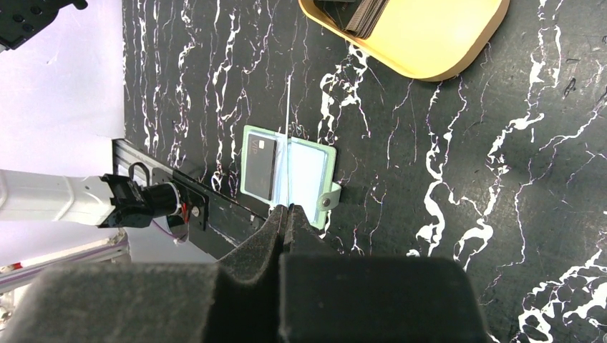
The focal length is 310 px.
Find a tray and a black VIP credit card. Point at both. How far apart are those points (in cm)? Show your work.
Tray: pixel (431, 35), depth ≈ 27.6 cm
Black VIP credit card: pixel (260, 146), depth ≈ 42.8 cm
Difference across the image ≈ 19.4 cm
Depth difference = 42.8 − 27.6 = 15.2 cm
Distance = √(difference across the image² + depth difference²) = √(19.4² + 15.2²) = 24.6 cm
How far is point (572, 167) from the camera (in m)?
0.231
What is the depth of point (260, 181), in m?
0.439
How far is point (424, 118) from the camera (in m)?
0.295
